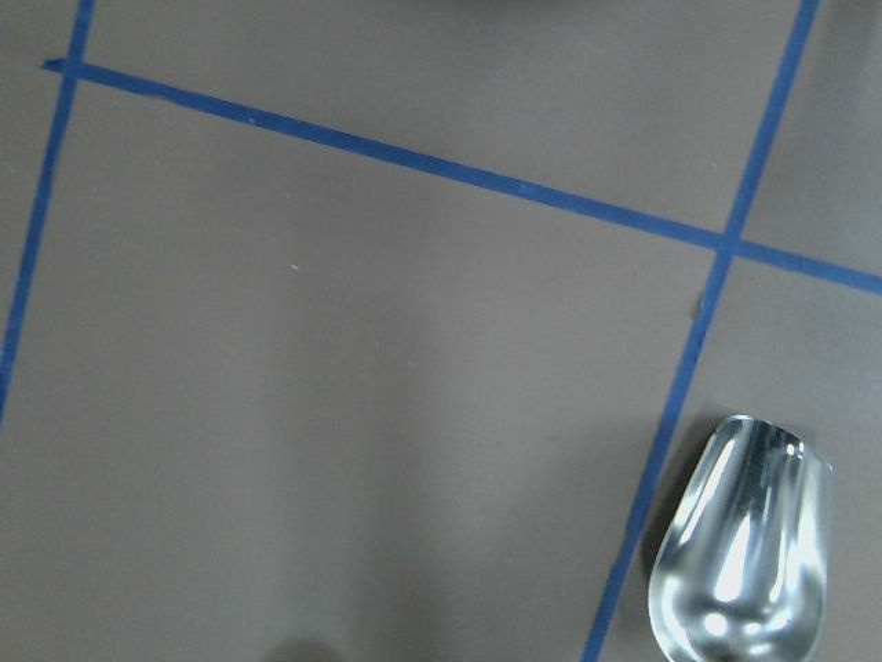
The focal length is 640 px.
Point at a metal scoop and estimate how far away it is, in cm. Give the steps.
Location: (739, 571)
Opposite edges: (666, 536), (827, 544)
Span in pixels = √((827 - 666)² + (544 - 536)²) = 161 px
Physical span ≈ 9.4 cm
Distance from the camera = focal length · physical span / span in pixels = 640 · 9.4 / 161 = 37.4 cm
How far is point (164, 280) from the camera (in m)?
0.388
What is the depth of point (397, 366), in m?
0.386
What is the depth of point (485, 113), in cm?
36.8
